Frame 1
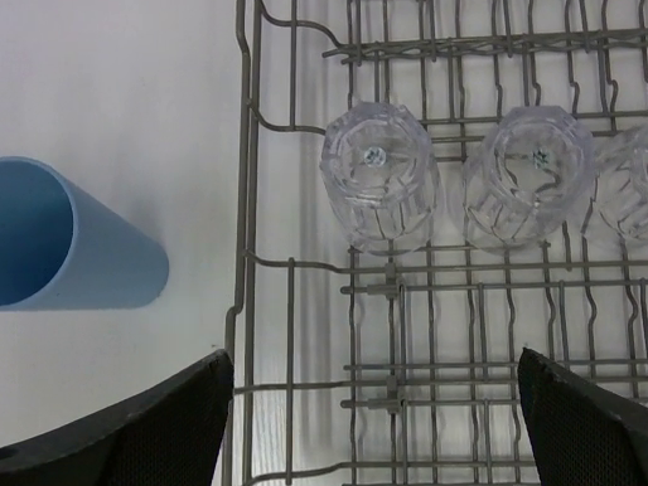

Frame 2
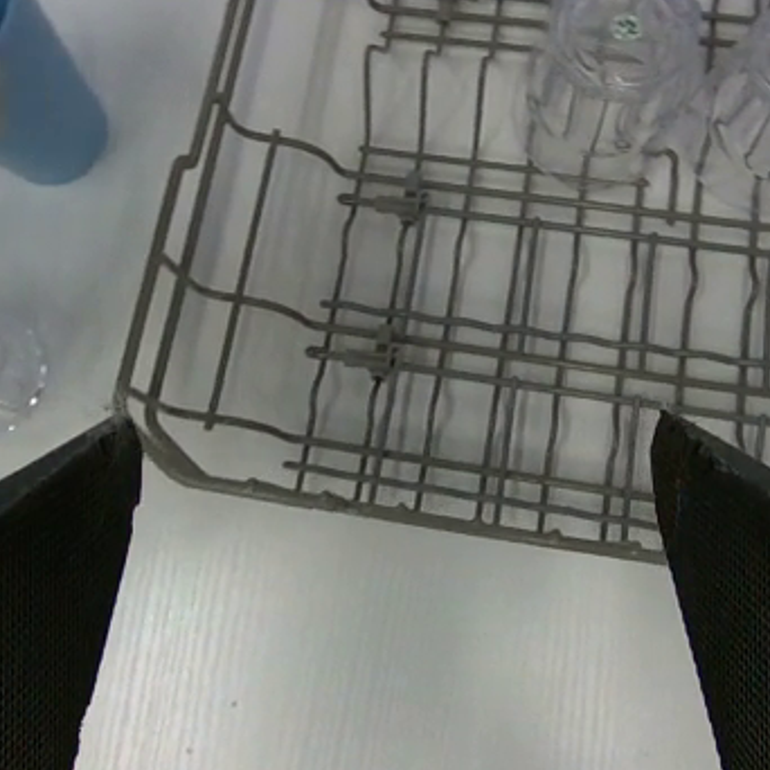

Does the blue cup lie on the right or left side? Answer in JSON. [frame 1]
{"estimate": "left"}

